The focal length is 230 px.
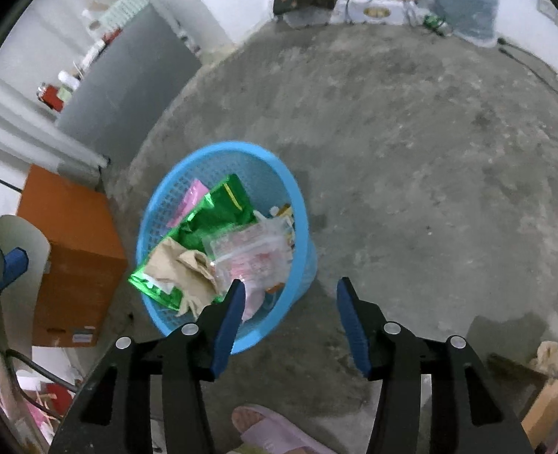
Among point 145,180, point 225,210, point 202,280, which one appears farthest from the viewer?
point 145,180

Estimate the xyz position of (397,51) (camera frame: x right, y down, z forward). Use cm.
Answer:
(33.7, -51.8, 45.3)

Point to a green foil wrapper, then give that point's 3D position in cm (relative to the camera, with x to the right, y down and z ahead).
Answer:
[211, 222], at (-9.6, -0.6, 31.5)

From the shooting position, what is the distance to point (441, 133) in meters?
0.36

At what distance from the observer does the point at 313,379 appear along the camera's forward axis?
35.6cm

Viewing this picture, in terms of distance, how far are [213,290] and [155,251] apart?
91 millimetres

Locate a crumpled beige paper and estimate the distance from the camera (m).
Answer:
(181, 267), 0.262 m

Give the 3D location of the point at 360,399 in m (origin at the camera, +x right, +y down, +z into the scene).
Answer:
(0.146, 0.320, 0.313)

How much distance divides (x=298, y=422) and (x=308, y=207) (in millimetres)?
447

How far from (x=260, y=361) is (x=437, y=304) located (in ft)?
1.15

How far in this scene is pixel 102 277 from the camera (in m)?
0.55

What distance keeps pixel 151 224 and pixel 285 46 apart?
2.403 ft

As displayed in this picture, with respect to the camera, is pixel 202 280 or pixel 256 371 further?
pixel 256 371

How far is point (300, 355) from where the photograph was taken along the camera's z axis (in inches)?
14.81

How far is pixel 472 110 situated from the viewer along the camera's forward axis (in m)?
0.34

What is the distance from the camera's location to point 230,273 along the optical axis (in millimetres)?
278

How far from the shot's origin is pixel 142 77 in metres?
0.61

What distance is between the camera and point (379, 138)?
415 millimetres

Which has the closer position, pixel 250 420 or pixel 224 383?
pixel 250 420

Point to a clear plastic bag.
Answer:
(256, 256)
